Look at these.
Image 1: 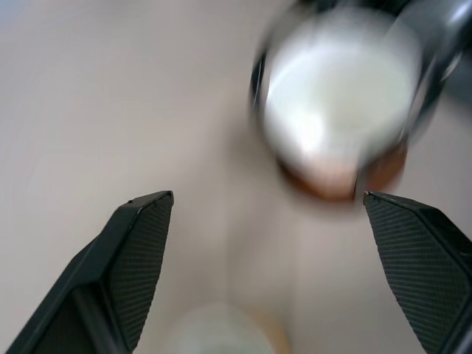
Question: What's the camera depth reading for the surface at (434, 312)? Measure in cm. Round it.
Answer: About 7 centimetres

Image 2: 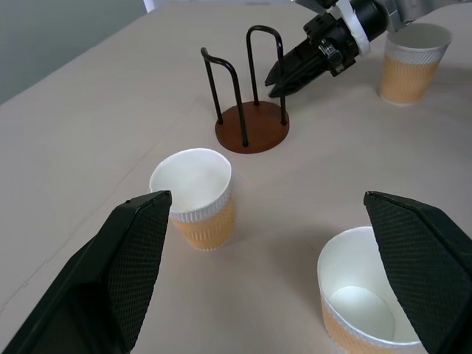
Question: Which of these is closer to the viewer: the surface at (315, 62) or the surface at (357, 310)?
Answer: The surface at (357, 310)

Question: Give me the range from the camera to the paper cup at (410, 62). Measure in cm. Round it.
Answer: About 35 centimetres

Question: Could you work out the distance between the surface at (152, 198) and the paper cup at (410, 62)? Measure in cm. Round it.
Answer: About 38 centimetres

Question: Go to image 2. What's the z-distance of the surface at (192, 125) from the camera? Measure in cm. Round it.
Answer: About 44 centimetres

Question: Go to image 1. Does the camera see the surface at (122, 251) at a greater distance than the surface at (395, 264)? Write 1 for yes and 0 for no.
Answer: 0

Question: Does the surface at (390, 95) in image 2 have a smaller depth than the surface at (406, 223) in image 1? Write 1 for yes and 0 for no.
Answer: 0

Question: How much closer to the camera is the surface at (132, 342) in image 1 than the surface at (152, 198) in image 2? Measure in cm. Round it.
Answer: 2 centimetres

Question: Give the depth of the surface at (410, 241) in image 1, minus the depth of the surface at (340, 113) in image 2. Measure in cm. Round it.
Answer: -33 centimetres

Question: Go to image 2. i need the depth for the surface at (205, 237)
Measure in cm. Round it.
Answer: About 27 centimetres

